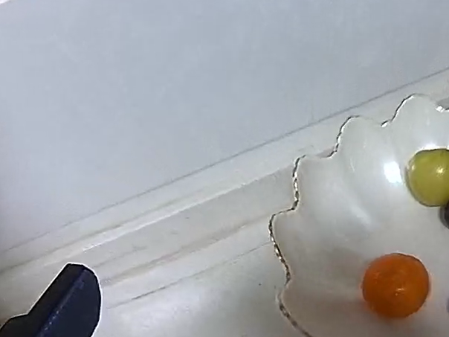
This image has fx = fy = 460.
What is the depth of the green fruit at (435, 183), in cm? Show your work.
Physical size ≈ 4.5 cm
Edge pixels: (435, 149), (435, 206)
Size in the image = 206 - 149 = 57 px
Depth = focal length · physical size / size in the image = 460 · 4.5 / 57 = 36.3 cm
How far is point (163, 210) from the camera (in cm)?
35.9
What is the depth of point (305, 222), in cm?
31.0
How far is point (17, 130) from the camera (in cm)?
28.2
